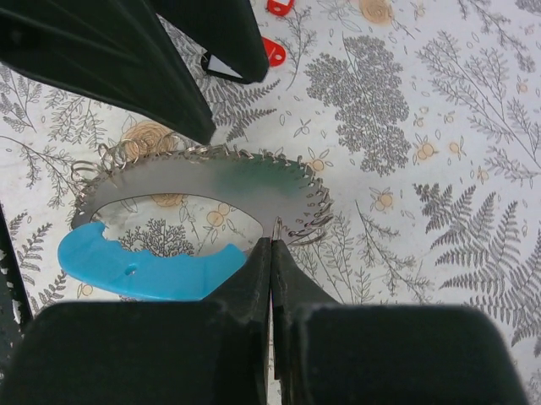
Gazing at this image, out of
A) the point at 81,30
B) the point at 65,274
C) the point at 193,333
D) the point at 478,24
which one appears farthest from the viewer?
the point at 478,24

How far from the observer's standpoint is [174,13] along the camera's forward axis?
149 millimetres

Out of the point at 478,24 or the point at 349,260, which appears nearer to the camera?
the point at 349,260

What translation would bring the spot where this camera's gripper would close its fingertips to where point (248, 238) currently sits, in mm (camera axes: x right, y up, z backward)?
(-18, -5, -97)

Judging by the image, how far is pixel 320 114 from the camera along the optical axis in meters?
0.275

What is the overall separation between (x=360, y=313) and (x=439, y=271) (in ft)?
0.829

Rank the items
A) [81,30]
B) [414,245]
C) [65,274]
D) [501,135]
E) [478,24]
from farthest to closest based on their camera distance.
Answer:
[478,24]
[501,135]
[414,245]
[65,274]
[81,30]

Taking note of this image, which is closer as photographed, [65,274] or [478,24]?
[65,274]

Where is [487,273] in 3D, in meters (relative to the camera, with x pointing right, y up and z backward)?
(0.167, -0.053, -0.256)

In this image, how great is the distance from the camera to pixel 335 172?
26.4cm

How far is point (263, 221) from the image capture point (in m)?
0.243

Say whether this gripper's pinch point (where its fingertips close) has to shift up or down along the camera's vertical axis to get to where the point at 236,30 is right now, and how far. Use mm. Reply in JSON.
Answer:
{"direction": "up", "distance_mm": 95}

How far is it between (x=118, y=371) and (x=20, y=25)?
132 mm

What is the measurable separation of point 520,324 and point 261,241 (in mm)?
234

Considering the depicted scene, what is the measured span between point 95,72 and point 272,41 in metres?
0.201

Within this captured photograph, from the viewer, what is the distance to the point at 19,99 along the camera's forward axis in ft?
0.841

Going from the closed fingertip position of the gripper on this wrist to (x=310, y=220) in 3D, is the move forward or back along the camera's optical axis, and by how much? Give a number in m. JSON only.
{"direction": "forward", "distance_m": 0.092}

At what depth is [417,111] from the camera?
283mm

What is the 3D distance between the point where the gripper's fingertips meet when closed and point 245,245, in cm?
9.9

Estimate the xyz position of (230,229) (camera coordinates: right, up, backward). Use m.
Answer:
(-0.032, -0.018, -0.247)

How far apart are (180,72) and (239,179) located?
0.141 metres

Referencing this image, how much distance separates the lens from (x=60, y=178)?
24.5 centimetres

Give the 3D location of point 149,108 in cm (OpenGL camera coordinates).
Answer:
(-4.6, 3.6, -12.2)

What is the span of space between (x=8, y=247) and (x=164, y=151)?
0.419 feet

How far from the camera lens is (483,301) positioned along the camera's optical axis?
0.251 metres

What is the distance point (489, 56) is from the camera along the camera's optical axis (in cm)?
30.2

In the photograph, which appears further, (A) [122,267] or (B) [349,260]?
(B) [349,260]
